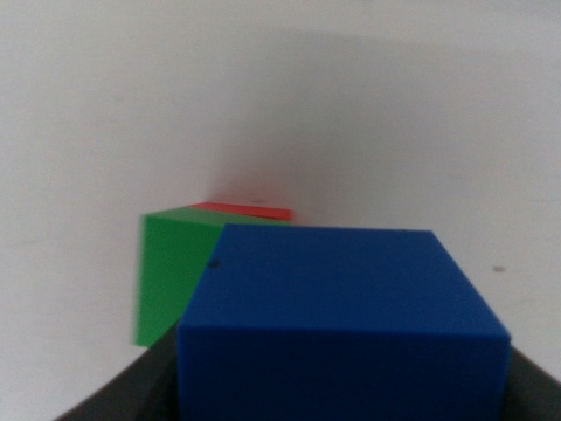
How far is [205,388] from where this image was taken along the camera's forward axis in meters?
0.087

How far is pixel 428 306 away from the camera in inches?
3.83

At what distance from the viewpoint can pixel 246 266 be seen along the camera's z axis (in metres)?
0.114

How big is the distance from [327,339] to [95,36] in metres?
0.256

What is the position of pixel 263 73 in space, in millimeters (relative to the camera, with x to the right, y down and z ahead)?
(-9, -75, 288)

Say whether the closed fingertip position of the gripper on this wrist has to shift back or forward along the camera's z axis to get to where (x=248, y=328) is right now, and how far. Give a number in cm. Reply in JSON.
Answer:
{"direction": "back", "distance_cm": 3.3}

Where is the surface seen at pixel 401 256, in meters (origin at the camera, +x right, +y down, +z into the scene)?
(0.029, 0.011, 0.126)

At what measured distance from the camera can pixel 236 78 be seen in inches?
11.34

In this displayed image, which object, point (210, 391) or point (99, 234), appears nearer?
point (210, 391)

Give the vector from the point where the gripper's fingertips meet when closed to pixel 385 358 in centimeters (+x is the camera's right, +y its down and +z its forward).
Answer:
(0.7, -0.7, -3.1)

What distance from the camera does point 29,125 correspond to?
11.50 inches

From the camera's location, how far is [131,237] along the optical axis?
0.956 ft

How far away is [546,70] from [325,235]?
0.655 feet

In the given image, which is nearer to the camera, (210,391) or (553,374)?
(210,391)

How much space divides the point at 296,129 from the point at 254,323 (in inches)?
8.35

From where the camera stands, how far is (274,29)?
28.6cm

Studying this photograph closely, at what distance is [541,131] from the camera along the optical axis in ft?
0.907

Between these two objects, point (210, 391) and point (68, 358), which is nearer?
point (210, 391)

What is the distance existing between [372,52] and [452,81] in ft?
0.151

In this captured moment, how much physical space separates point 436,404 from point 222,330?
38mm

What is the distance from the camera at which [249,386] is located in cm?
8.8

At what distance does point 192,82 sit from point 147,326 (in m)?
0.152

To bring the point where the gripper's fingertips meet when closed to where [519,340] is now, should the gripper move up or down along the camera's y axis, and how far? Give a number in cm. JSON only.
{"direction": "down", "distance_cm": 3.9}

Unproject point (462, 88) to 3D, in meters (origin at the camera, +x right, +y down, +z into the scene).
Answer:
(0.098, -0.066, 0.282)

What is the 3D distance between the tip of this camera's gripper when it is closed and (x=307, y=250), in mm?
24
